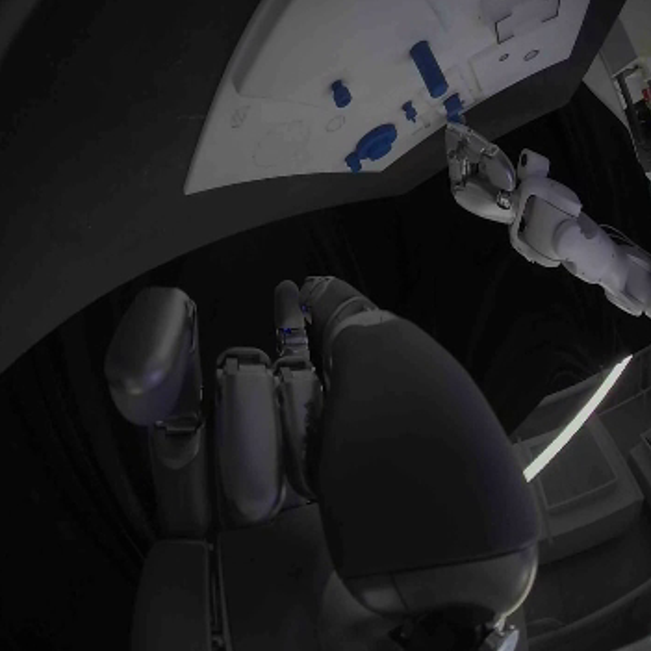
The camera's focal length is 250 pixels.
Tell me the distance from the viewpoint to the surface at (279, 97). -> 14.9 cm or so.
Which is closer to the camera if you compare the surface at (175, 165) and the surface at (405, 101)? -> The surface at (175, 165) is nearer.
Camera distance of the surface at (162, 138)? -> About 14.2 cm from the camera.
What's the range from the camera to the surface at (230, 208)? -> Around 30.9 cm.
Need to know the nearer one: the surface at (186, 106) or the surface at (301, 154). -> The surface at (186, 106) is nearer the lens.
Between the surface at (162, 138) and the surface at (405, 101), what's the distance? -> Looks like 25.3 cm.
Between the surface at (279, 97) and the surface at (230, 208), what's the distance? -> Straight line: 18.5 cm.
